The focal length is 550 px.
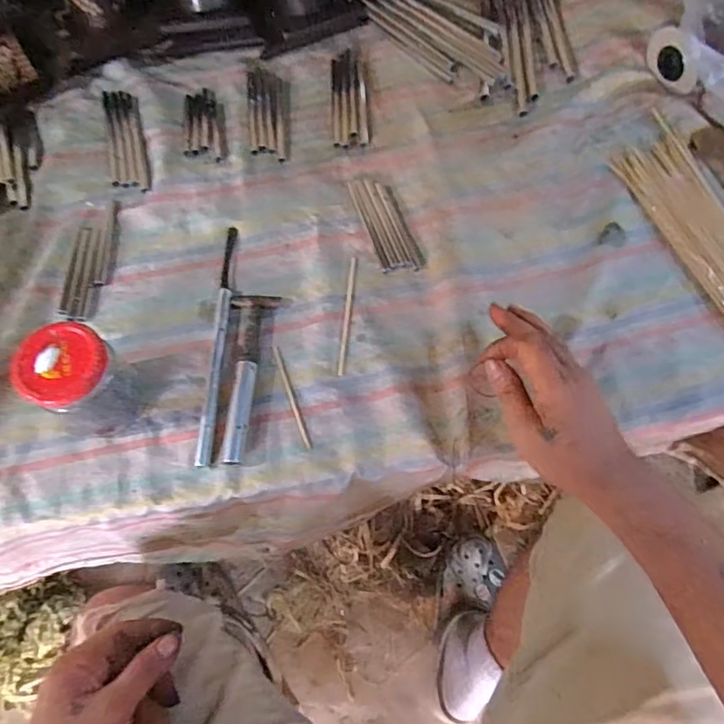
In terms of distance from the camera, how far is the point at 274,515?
500 millimetres

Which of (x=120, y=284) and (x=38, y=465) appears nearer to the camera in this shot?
(x=38, y=465)

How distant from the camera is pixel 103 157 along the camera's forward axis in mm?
581

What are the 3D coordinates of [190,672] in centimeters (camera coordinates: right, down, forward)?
(-13.3, 24.2, 42.6)

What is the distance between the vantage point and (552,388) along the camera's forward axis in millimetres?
387

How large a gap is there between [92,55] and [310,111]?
10.58 inches

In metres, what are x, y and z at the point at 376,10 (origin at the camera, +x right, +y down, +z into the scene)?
(0.017, -0.421, 0.655)

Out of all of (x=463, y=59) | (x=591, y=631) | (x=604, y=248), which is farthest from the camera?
(x=463, y=59)

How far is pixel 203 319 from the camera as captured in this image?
0.517 meters

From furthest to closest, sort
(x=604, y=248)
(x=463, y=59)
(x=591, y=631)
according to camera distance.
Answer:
(x=463, y=59) → (x=604, y=248) → (x=591, y=631)

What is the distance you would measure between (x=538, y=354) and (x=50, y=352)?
1.172ft

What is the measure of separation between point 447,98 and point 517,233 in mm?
193

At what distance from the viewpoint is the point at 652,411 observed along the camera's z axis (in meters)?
0.471

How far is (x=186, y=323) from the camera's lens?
51.6 cm

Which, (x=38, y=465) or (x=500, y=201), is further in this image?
(x=500, y=201)

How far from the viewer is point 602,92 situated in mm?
594

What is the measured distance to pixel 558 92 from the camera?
0.599 meters

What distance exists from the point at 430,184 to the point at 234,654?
477 mm

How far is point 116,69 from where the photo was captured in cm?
63.3

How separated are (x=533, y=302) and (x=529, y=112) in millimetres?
232

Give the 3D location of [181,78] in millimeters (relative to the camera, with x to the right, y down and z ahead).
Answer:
(-208, -326, 628)

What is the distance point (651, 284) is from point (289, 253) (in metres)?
0.345

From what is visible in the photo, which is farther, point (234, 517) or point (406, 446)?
point (234, 517)
